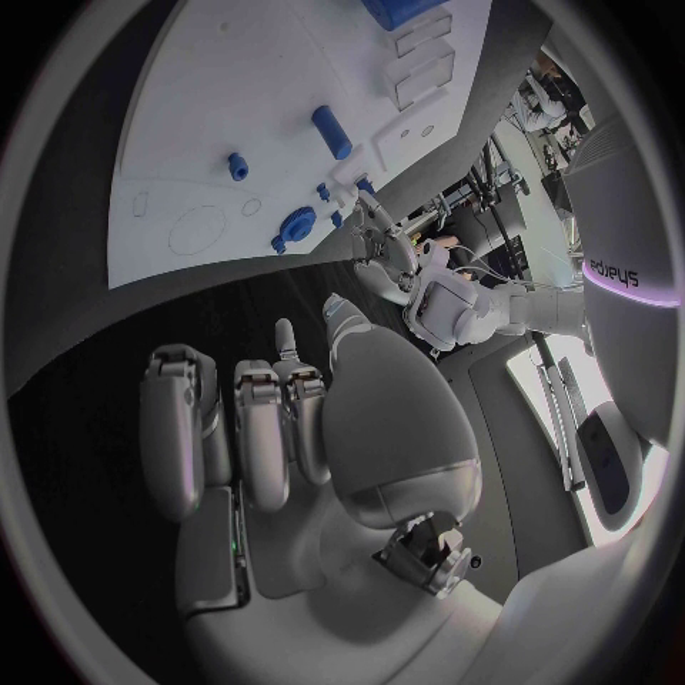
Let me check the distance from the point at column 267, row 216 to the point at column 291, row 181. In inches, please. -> 2.1 inches
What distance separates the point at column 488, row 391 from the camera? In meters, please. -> 1.579 meters
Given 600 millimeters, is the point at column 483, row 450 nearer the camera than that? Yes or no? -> No
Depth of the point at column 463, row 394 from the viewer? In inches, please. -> 70.5 inches
